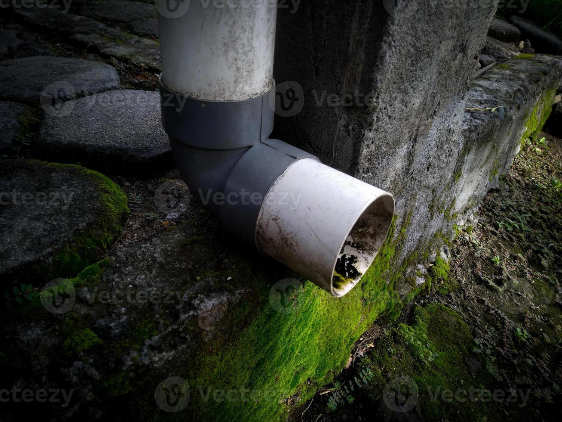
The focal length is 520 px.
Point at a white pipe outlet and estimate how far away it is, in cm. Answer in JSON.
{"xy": [324, 224], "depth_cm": 44.0}
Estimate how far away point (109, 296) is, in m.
0.460
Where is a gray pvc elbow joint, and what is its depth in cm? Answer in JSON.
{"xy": [227, 154], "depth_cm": 48.6}
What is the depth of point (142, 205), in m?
0.601
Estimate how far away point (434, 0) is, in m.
0.530
